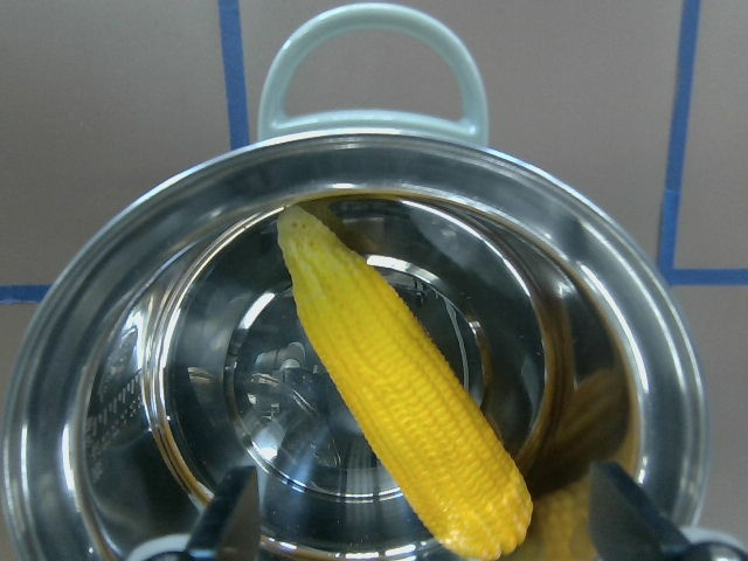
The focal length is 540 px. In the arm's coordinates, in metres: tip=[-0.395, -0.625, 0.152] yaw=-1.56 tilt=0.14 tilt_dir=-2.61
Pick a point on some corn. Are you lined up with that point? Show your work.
Corn: at (427, 431)
Going straight down, the gripper lands at: (396, 390)
Offset right in the picture ≈ 0.013 m
Offset up in the picture ≈ -0.018 m
Picture right, in the arm's axes = (cos(yaw), sin(yaw)) = (cos(-1.56), sin(-1.56)) = (0.011, -1.000)
Picture up, in the arm's axes = (-sin(yaw), cos(yaw)) = (1.000, 0.011)
Move = offset right × picture right + offset up × picture up = 0.013 × (0.011, -1.000) + (-0.018) × (1.000, 0.011) = (-0.018, -0.013) m
Target = tip + move = (-0.395, -0.625) + (-0.018, -0.013) = (-0.413, -0.638) m
Distance to move = √((-0.018)² + (-0.013)²) = 0.022 m
Lined up (within 0.02 m)? 0.022 ≥ 0.02, so no
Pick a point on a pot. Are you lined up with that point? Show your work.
Pot: at (170, 371)
Going straight down, the gripper lands at: (396, 390)
Offset right in the picture ≈ -0.103 m
Offset up in the picture ≈ -0.005 m (as if seen from straight overhead; perspective puts the point's pixel above the landing spot)
Picture right, in the arm's axes = (cos(yaw), sin(yaw)) = (cos(-1.56), sin(-1.56)) = (0.011, -1.000)
Picture up, in the arm's axes = (-sin(yaw), cos(yaw)) = (1.000, 0.011)
Move = offset right × picture right + offset up × picture up = -0.103 × (0.011, -1.000) + (-0.005) × (1.000, 0.011) = (-0.006, 0.103) m
Target = tip + move = (-0.395, -0.625) + (-0.006, 0.103) = (-0.401, -0.522) m
Distance to move = √((-0.006)² + 0.103²) = 0.103 m
Lined up (within 0.02 m)? 0.103 ≥ 0.02, so no
